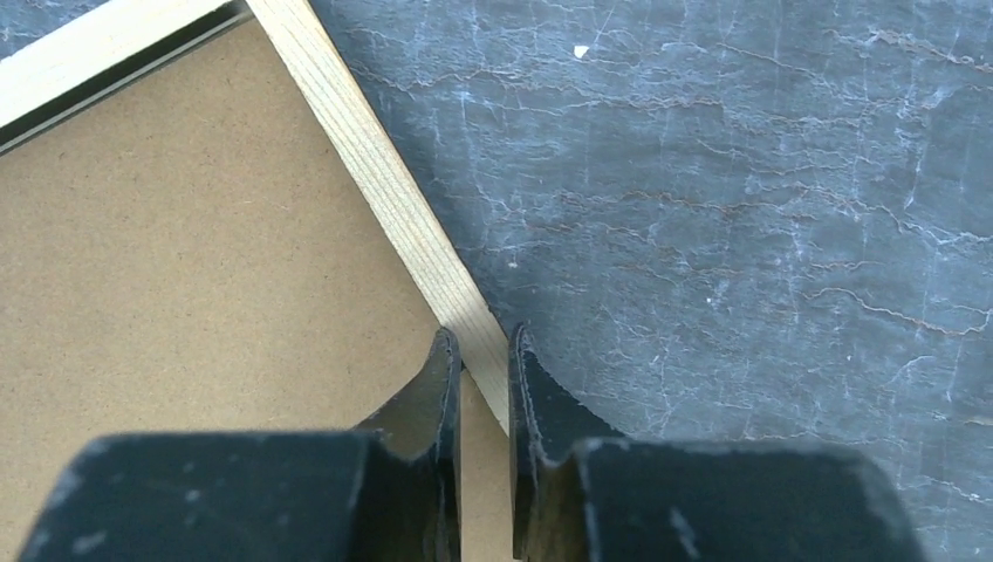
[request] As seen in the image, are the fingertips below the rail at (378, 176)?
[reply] Yes.
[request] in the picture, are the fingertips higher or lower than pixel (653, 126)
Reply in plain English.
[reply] In the picture, the fingertips appear lower than pixel (653, 126).
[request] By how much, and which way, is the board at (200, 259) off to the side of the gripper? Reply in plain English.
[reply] About 86 millimetres to the left.
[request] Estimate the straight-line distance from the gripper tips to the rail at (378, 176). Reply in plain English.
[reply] The rail at (378, 176) is 56 millimetres away.
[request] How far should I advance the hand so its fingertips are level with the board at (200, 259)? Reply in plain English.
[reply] That'd be 19 millimetres.
